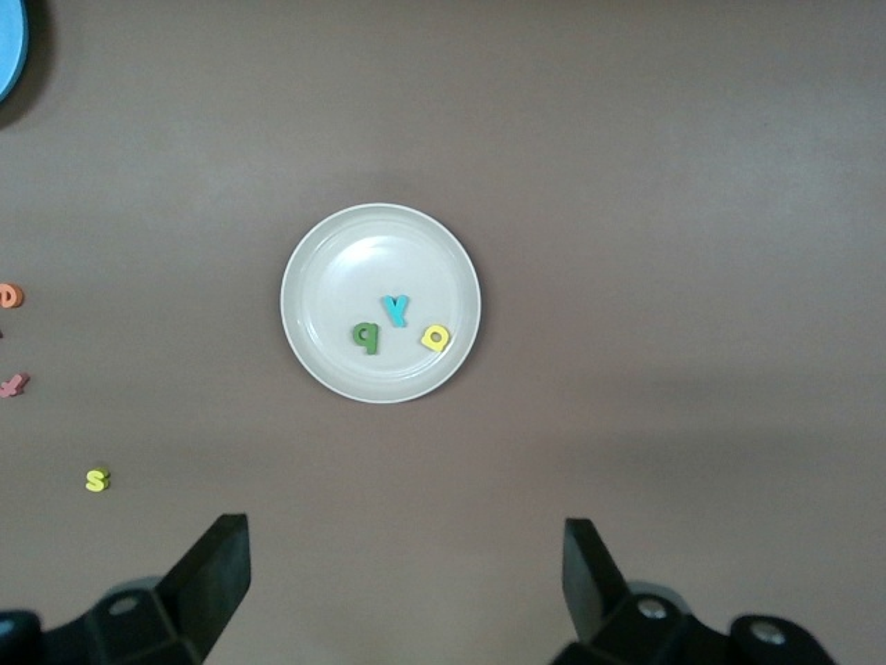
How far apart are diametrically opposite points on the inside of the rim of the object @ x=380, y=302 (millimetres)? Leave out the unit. 188
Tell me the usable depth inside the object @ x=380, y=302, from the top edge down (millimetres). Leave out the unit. 17
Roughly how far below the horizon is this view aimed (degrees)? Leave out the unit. 81
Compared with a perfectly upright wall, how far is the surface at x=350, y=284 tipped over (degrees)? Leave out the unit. 88
